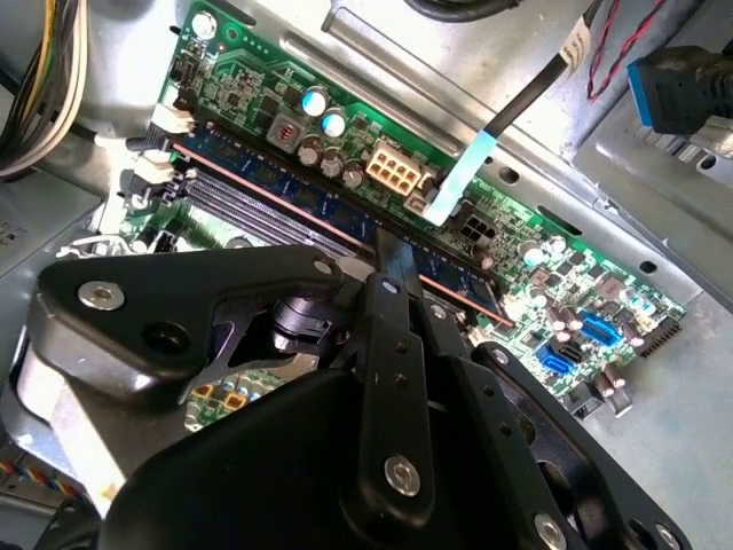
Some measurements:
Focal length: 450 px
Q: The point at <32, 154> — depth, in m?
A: 0.166
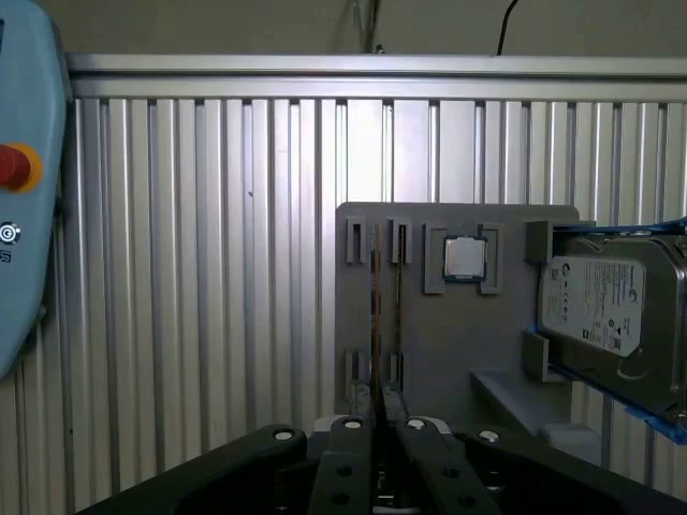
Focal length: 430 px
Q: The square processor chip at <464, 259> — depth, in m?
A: 0.344
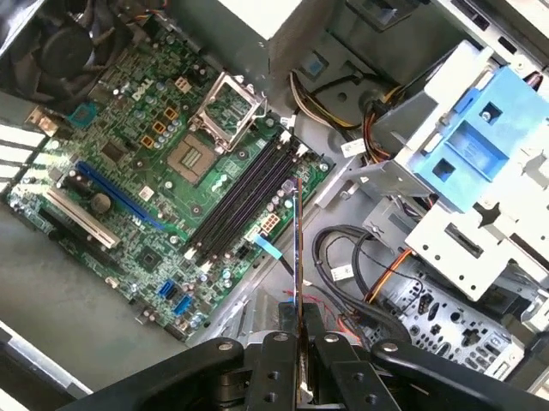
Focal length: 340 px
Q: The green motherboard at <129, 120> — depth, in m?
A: 0.349
